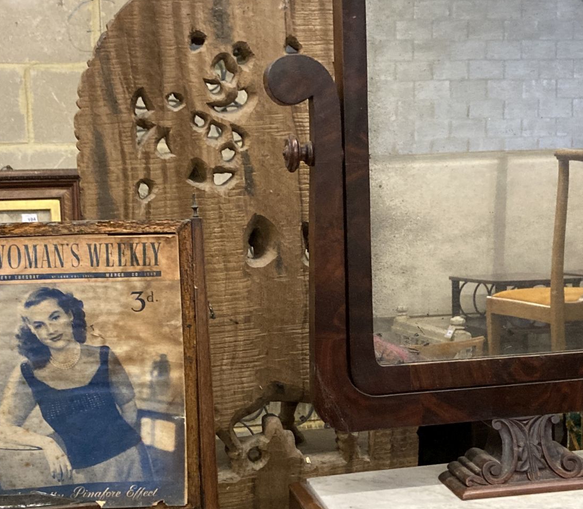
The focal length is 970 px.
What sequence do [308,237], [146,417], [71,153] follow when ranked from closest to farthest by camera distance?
[146,417]
[308,237]
[71,153]

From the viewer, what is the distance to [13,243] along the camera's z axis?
3.86 feet

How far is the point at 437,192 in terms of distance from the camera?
1225 mm

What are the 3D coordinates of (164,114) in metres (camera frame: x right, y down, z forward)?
(-0.20, -0.22, 1.56)

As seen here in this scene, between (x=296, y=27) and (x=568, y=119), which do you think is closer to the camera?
(x=568, y=119)

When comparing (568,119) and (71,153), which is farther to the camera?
(71,153)

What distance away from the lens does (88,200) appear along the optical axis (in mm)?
1542

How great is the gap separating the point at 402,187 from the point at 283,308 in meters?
0.46

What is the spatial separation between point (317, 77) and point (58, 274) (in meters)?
0.39

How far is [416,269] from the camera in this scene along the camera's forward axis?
1229 millimetres

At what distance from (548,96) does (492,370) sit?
0.36 metres

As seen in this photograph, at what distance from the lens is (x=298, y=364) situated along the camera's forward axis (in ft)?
5.36

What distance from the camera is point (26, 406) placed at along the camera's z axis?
118 cm

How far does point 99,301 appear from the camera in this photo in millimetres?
1190

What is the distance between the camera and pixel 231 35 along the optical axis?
155 centimetres

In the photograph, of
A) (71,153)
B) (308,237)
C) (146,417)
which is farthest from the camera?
(71,153)

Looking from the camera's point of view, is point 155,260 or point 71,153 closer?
point 155,260

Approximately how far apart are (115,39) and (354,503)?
790mm

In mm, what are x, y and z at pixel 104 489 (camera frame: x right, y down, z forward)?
(-228, 287, 1185)

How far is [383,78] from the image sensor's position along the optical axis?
1.20 metres

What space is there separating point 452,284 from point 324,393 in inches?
8.5

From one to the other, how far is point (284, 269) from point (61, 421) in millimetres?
534

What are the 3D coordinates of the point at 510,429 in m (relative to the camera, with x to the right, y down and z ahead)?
(0.30, 0.24, 1.29)
